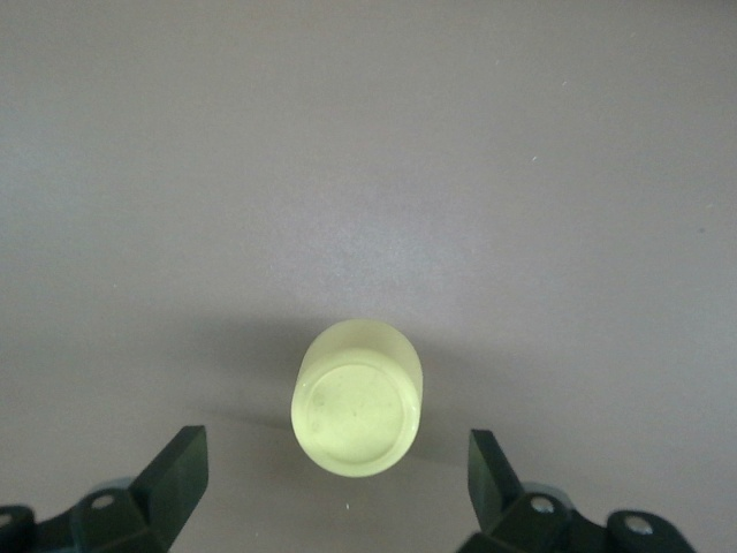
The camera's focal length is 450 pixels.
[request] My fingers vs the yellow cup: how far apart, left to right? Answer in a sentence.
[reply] In the left-right direction, the yellow cup is displaced from the claw by 0.2 inches right.
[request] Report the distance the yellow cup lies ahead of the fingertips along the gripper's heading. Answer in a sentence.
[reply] Looking down the gripper's axis, the fingertips are behind the yellow cup by 1.1 inches.
